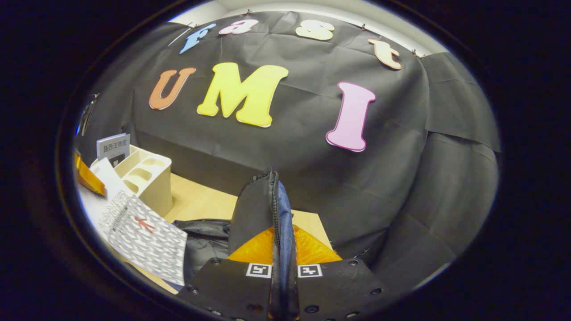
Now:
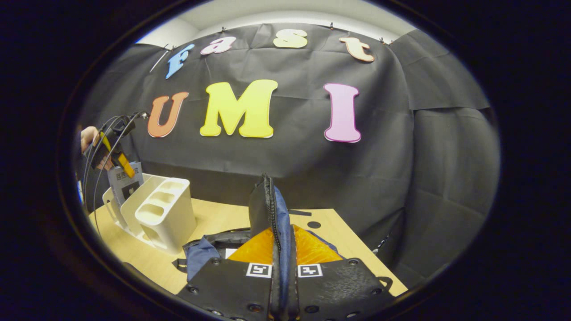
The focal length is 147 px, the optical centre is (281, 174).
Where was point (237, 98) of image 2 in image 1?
[242, 80]
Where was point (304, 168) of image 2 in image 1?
[295, 167]
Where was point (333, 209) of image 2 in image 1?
[317, 215]
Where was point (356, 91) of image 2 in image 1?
[373, 96]
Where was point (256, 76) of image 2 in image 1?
[267, 61]
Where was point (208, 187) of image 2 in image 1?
[193, 168]
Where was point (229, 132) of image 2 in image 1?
[226, 114]
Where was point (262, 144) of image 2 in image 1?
[257, 133]
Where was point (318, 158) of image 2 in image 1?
[312, 160]
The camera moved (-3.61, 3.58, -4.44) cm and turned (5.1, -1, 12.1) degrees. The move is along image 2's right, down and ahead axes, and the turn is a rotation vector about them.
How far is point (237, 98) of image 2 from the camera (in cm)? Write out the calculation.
In image 1: (242, 80)
Lens distortion: too large to triangulate
Depth by eye: about 56.2 cm
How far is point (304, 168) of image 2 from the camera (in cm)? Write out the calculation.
In image 1: (295, 167)
Lens distortion: small
With the camera's turn undone = (295, 167) rotated by (-5.1, 1, -12.1) degrees = (297, 177)
Shift in y = 177 - 168 = 9 px, too small to triangulate
Depth by eye: about 60.7 cm
